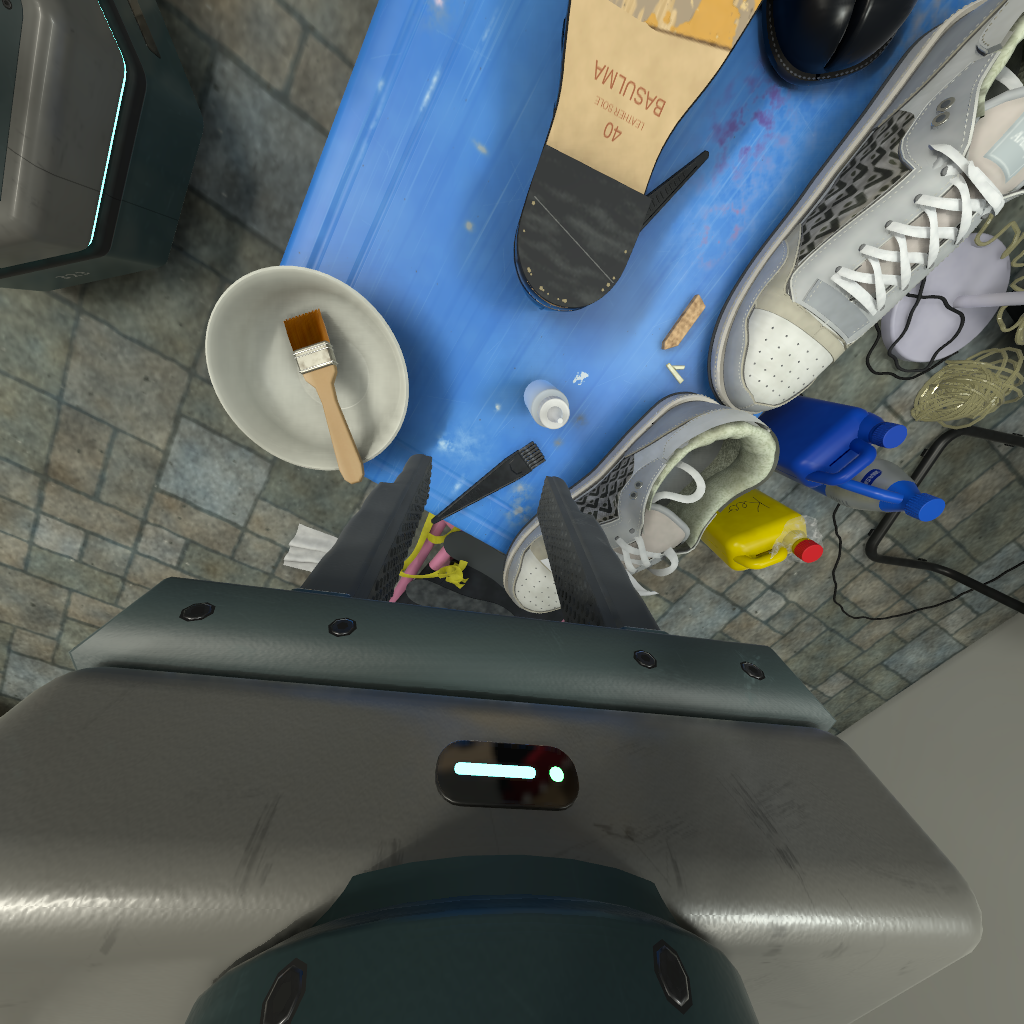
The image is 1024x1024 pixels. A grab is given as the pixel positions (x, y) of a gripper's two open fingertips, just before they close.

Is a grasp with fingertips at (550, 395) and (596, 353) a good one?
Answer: No

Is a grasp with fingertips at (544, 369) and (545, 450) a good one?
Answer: Yes

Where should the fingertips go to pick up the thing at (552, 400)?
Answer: [[529, 429], [573, 389]]

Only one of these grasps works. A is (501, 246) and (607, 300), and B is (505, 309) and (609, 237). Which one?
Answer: A

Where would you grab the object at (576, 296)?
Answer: [[503, 262], [616, 287]]

